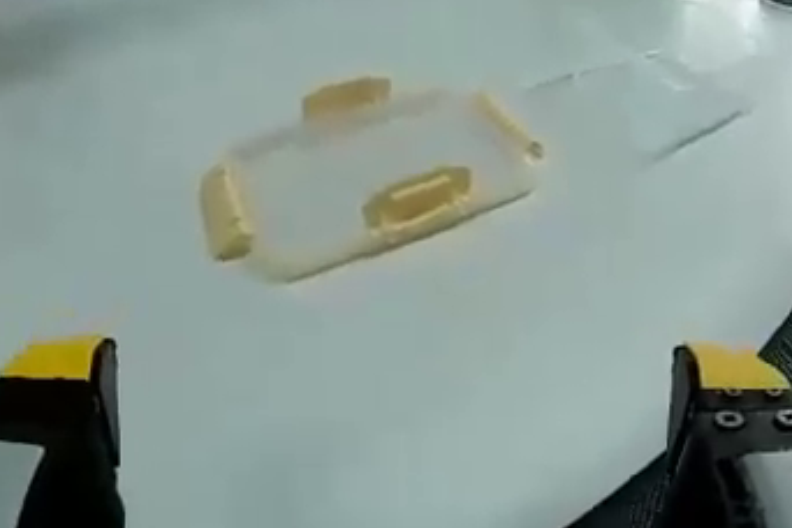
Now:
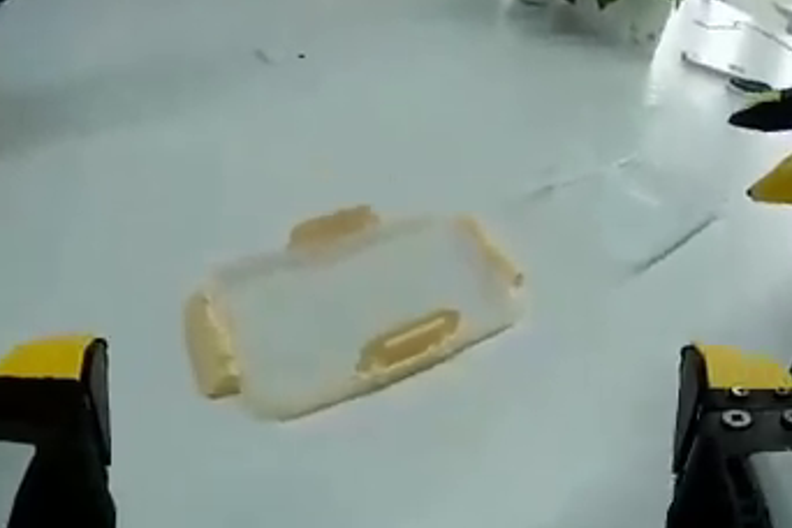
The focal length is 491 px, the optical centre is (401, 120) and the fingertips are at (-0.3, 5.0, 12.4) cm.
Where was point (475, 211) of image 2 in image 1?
[491, 88]
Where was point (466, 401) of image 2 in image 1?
[477, 264]
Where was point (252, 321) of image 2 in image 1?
[264, 192]
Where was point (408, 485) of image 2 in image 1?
[413, 347]
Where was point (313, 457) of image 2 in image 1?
[318, 316]
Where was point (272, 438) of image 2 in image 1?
[277, 298]
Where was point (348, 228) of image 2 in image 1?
[361, 98]
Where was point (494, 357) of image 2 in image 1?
[509, 224]
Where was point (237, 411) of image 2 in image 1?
[246, 272]
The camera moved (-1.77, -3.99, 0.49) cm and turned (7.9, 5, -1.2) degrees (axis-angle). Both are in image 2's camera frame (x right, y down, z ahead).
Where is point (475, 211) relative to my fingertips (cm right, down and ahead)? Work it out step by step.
In image 1: (491, 88)
Lens distortion: small
Without the rotation = (491, 88) rotated by (-7.9, -5, 1.2) degrees = (447, 157)
Shift in y = 157 - 211 = -54 px
Pixels from centre = 157 - 120 = 37 px
Depth = (focal length * move down - pixels from centre * move ahead) / shift = (491 * (-3.99) - 37 * 0.49) / (-54) = (-1959.09 - 18.13) / (-54) = -1977.22 / (-54) = 36.6 cm
Right of the camera ≈ 5.6 cm
Down from the camera ≈ 7.0 cm
From the fingertips = (right, down, depth) - fingertips = (5.6, 7.0, 36.6) - (-0.3, 5.0, 12.4) = (5.9, 2.0, 24.2) cm
Would the fingertips close on that exact spot? no
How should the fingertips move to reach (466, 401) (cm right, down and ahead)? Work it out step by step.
In image 1: (477, 264)
Lens distortion: too large to triangulate
Depth by eye ≈ 22.5 cm
Right of the camera ≈ 3.4 cm
Down from the camera ≈ 14.7 cm
From the fingertips = (right, down, depth) - fingertips = (3.4, 14.7, 22.5) - (-0.3, 5.0, 12.4) = (3.7, 9.7, 10.1) cm
Would the fingertips close on that exact spot? no
